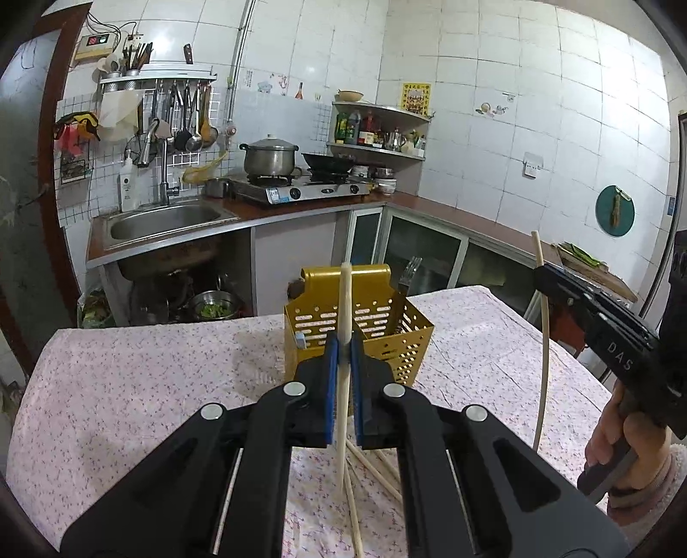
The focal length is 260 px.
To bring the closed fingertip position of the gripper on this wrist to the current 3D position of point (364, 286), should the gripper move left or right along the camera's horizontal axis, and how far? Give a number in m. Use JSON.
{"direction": "right", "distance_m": 0.025}

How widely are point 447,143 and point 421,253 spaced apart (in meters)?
0.92

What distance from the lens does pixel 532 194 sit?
1.41 meters

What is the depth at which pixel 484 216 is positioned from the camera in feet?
5.55

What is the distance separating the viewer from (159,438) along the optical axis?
0.20m

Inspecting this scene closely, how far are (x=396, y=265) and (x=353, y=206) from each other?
1.742ft

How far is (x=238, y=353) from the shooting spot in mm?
358

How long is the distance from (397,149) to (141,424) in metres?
1.96

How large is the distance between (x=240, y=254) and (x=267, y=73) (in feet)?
3.58

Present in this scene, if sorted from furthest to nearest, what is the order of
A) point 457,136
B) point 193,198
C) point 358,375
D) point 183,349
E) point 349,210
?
point 457,136, point 349,210, point 193,198, point 183,349, point 358,375

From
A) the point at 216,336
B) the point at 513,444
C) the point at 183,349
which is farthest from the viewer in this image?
the point at 216,336

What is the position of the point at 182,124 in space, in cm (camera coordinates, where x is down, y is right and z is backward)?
(-67.8, -72.8, -90.0)

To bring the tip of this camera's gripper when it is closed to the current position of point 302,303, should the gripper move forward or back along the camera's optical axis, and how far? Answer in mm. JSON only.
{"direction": "forward", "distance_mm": 158}

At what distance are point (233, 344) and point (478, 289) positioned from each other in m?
0.60

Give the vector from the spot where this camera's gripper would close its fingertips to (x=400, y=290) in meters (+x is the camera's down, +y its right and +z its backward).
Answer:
(-0.014, 0.071, -0.193)

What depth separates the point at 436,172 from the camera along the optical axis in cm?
183.5

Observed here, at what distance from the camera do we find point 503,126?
1.39 metres

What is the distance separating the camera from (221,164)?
48.79 inches

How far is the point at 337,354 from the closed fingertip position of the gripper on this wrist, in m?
0.03

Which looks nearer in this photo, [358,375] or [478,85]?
[358,375]

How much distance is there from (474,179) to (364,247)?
0.97 m

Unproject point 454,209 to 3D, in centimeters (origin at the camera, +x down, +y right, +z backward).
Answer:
(-47.0, 81.0, -177.8)

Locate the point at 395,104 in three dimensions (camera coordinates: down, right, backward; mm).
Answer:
(-1394, 433, -1845)

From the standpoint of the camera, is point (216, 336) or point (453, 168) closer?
point (216, 336)

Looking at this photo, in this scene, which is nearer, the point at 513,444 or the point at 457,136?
the point at 513,444

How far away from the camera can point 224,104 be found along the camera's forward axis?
3.534ft

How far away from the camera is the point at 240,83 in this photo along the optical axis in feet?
3.56
